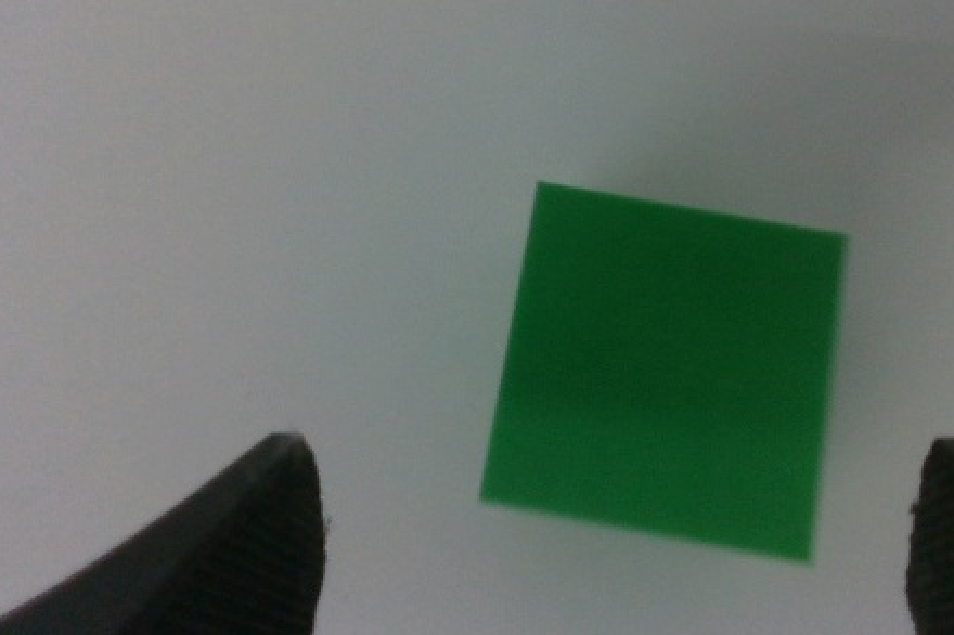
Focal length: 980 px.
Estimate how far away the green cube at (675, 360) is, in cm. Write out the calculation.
Actual size: about 4.7 cm
Edge pixels: (644, 529), (703, 213)
Size in the image = sqrt((703 - 644)^2 + (529 - 213)^2) = 321 px
Distance from the camera = focal length * actual size / size in the image = 980 * 4.7 / 321 = 14.3 cm
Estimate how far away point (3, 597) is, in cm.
19.1
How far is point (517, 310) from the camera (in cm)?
14.7
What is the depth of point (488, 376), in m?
0.196
